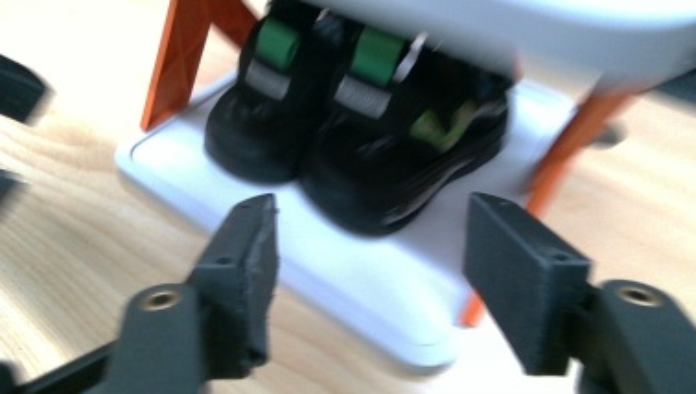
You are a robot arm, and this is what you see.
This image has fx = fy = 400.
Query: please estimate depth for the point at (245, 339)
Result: Approx. 72 millimetres.
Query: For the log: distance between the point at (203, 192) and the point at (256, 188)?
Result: Approx. 32 millimetres.
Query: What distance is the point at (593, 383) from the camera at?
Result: Approx. 67 millimetres.
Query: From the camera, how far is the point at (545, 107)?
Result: Approx. 317 millimetres.
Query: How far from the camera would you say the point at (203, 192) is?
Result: Approx. 241 millimetres.
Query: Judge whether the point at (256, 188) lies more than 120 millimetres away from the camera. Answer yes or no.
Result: Yes.
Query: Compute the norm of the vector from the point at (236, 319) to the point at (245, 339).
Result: Approx. 4 millimetres.
